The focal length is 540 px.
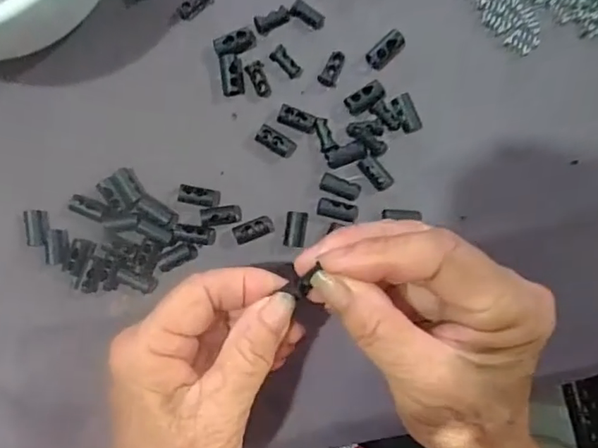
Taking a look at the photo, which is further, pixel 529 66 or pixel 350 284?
pixel 529 66

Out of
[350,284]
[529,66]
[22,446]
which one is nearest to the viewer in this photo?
[350,284]

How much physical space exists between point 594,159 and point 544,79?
0.048m

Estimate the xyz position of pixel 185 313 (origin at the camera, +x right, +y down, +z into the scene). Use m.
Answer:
(-0.047, 0.037, 0.211)

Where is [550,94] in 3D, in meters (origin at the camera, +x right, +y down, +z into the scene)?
(0.123, -0.063, 0.308)

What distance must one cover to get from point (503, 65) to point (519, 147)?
4.2 centimetres

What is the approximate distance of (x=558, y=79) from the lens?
0.308 metres

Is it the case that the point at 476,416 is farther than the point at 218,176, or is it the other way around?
the point at 218,176

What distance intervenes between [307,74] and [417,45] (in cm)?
5.6

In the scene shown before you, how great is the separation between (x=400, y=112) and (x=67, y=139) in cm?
17.1

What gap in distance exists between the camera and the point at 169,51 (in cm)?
27.9

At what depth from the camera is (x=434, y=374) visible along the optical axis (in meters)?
0.204

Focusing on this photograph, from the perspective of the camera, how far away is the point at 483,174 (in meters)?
0.301

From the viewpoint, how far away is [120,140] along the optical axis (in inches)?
10.94

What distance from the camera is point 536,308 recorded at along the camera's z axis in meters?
0.209

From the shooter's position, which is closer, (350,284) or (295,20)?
(350,284)

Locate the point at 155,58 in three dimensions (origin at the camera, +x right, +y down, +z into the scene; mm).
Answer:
(-75, -84, 279)

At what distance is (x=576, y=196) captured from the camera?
311 millimetres

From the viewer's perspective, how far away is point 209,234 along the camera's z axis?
279mm

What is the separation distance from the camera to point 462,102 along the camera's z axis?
30.0cm

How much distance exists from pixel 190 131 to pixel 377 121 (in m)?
0.096

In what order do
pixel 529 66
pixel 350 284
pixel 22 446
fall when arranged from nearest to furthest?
pixel 350 284
pixel 22 446
pixel 529 66

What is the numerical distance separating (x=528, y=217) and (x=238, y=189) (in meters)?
0.152
